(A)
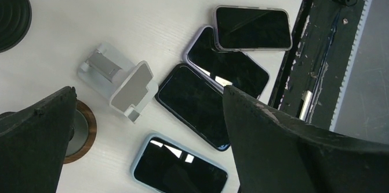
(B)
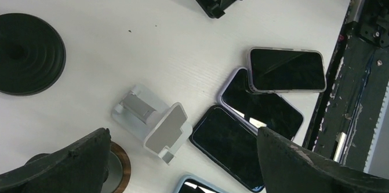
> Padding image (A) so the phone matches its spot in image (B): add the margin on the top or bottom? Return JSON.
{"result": "top"}
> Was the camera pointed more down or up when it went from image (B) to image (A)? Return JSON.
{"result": "down"}
